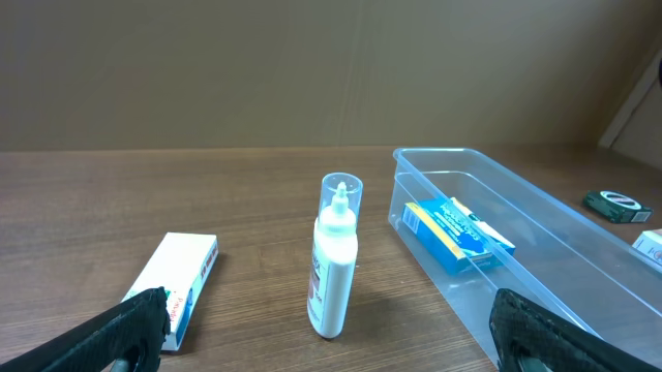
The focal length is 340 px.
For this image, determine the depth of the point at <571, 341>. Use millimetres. 65 millimeters.
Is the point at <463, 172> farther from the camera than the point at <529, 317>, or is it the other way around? The point at <463, 172>, by depth.
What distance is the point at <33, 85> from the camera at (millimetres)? The point at <33, 85> sits about 473 millimeters away.
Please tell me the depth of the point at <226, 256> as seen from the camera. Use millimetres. I'd say 359 millimeters.
